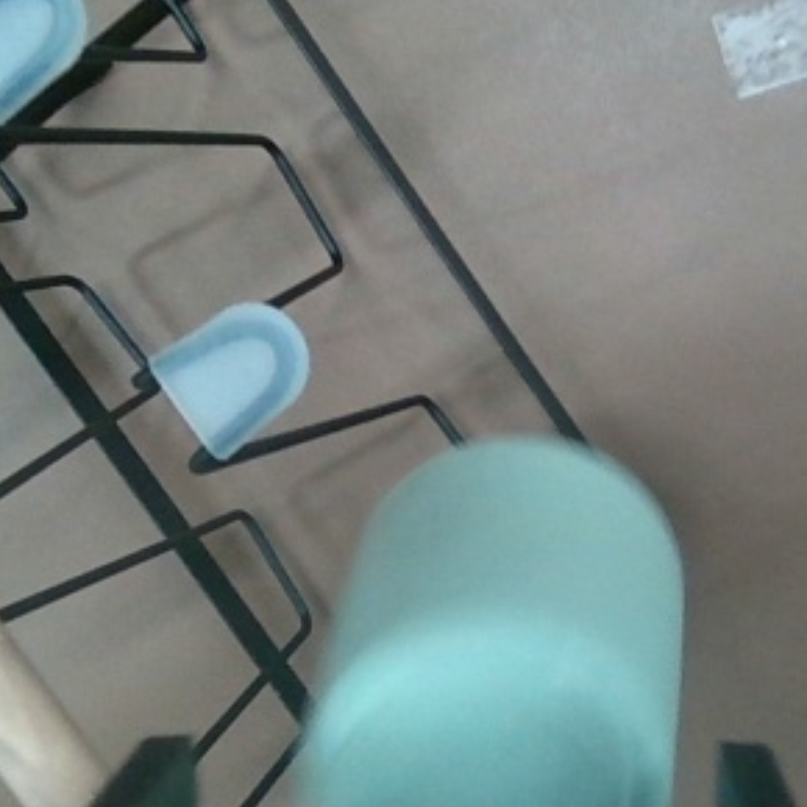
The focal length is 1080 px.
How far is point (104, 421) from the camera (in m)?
0.342
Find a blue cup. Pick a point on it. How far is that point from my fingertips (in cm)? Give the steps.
Where the fingertips would meet: at (465, 783), depth: about 16.4 cm
Blue cup: at (488, 755), depth: about 16.7 cm
Ahead = object depth - fingertip depth = 16.7 - 16.4 = 0.3 cm
Right of the fingertips: about 0.3 cm
Down from the fingertips: about -0.3 cm
Total distance = sqrt(ahead^2 + right^2 + down^2) = sqrt(0.3^2 + 0.3^2 + (-0.3)^2) = 0.5 cm
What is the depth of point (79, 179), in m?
0.335
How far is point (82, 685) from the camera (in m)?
0.373
